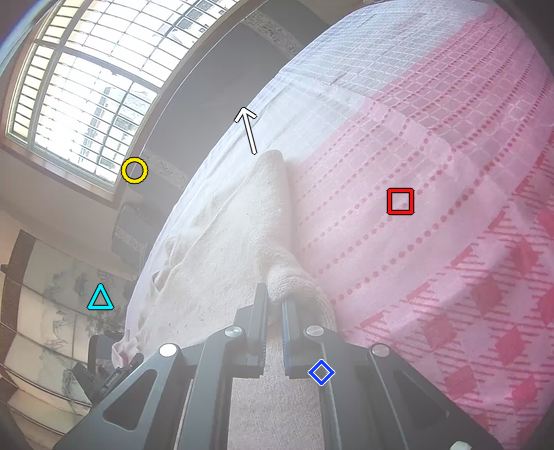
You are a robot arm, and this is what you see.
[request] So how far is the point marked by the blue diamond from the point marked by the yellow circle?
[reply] 147.8 cm.
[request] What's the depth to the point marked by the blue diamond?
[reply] 6.4 cm.
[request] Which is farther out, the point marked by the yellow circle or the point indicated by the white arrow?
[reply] The point marked by the yellow circle.
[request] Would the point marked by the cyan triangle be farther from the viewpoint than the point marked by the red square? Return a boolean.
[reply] True
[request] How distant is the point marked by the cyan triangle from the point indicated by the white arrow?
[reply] 199.8 cm.
